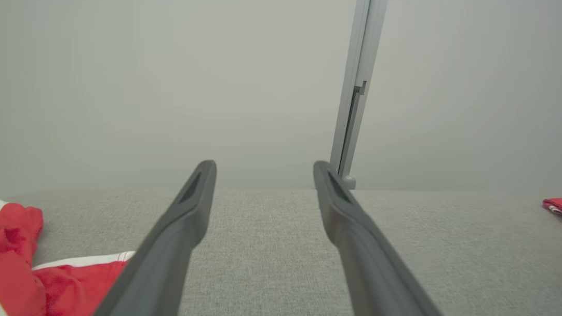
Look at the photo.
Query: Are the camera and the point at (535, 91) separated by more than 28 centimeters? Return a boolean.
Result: True
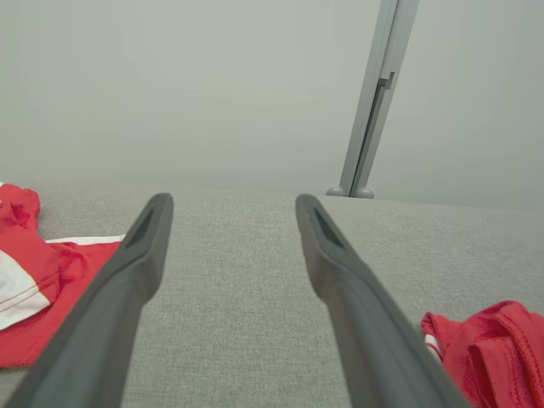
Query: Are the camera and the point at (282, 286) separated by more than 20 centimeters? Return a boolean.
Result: True
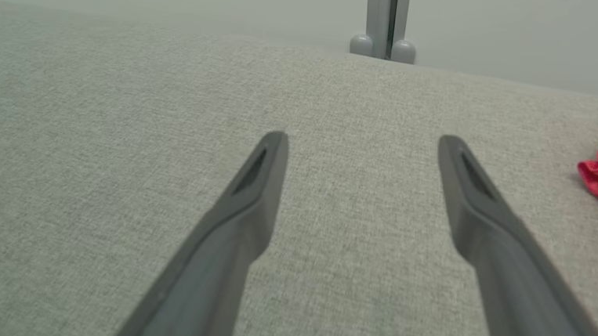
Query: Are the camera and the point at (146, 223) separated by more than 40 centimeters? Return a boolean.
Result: False
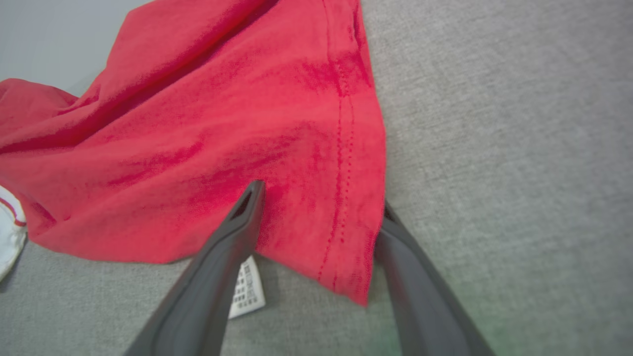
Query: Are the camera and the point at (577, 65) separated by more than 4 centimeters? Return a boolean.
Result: True
